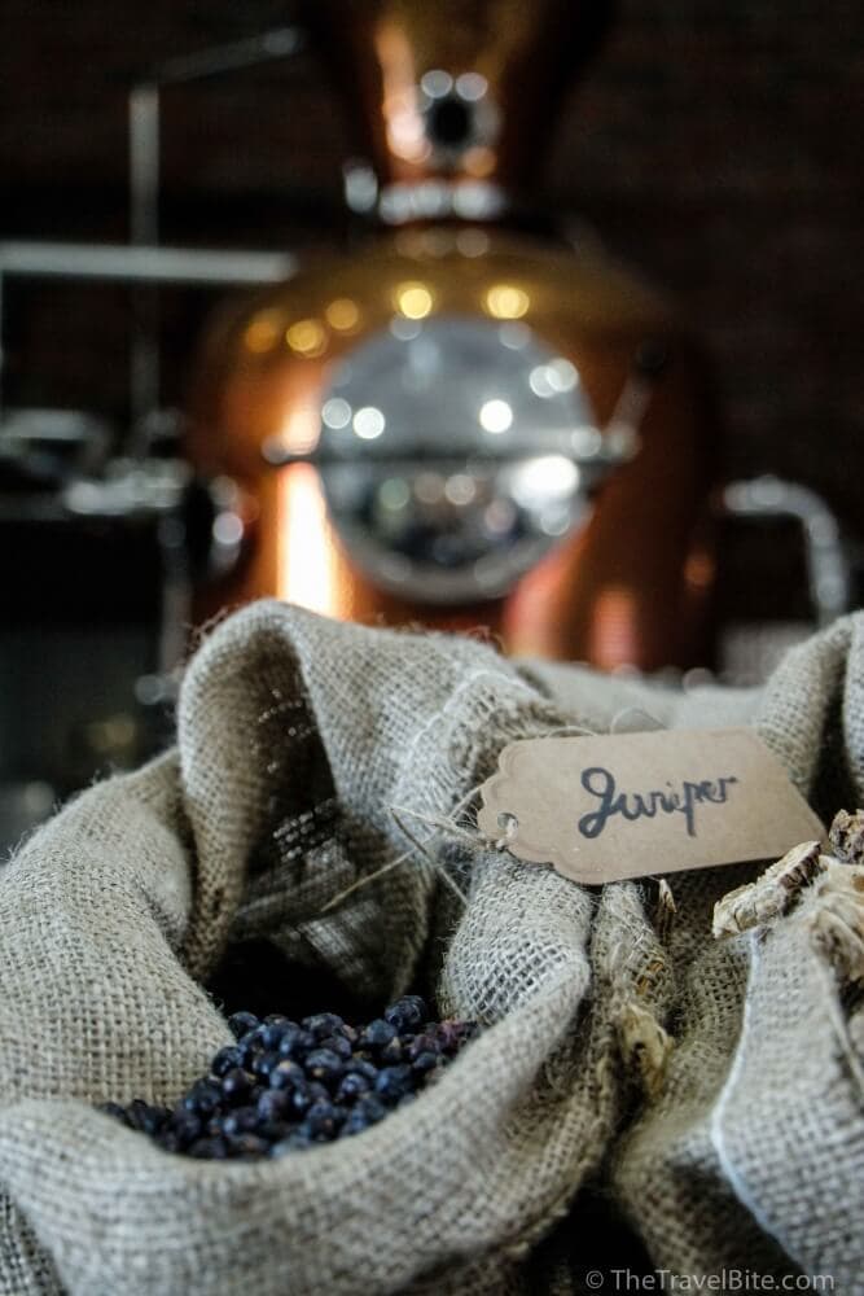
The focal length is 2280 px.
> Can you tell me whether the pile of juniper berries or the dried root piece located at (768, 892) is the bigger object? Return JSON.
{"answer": "pile of juniper berries"}
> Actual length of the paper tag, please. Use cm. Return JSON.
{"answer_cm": 9.3}
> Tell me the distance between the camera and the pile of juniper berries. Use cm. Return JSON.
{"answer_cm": 57.3}
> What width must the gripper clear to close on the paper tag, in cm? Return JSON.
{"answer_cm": 4.1}
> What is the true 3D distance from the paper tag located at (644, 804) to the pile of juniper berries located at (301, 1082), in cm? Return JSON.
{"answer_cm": 14.5}
